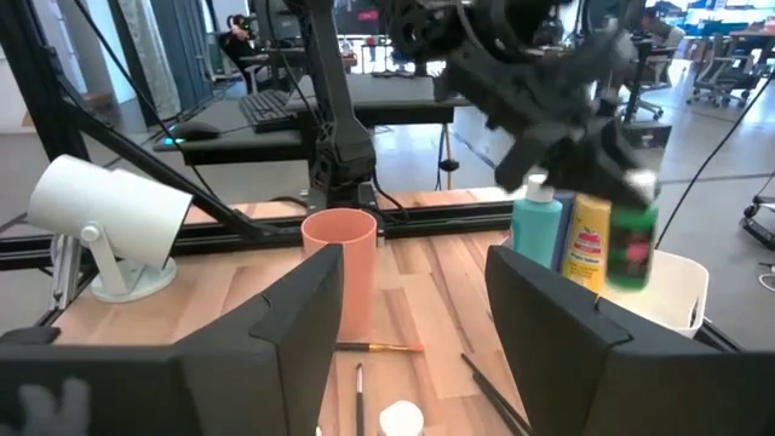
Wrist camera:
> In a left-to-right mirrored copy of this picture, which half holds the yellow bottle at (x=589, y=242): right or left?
left
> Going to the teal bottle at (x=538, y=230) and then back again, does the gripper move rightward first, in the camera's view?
yes
